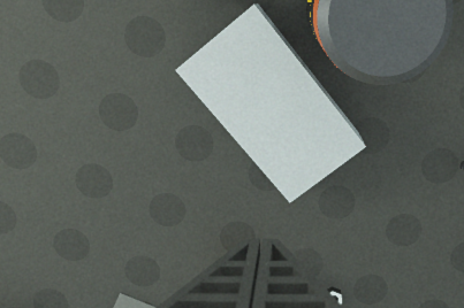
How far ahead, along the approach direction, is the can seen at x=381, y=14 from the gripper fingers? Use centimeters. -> Approximately 7.1 centimeters
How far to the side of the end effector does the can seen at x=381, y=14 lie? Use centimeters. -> 4.2 centimeters right
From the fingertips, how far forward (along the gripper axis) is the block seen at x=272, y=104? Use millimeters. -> Approximately 167 millimeters
